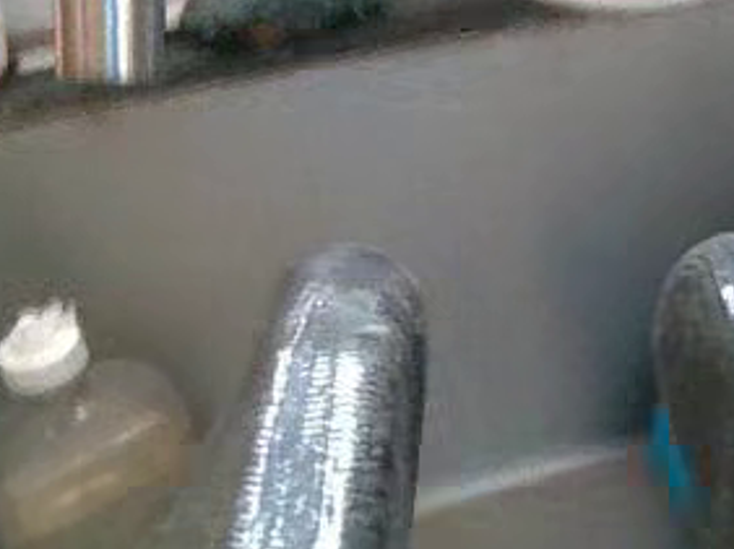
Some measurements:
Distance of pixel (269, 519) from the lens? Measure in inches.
2.4
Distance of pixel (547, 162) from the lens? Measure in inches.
16.0
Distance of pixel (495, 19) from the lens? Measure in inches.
15.0
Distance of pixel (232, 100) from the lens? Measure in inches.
14.8
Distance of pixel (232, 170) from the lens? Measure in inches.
15.2
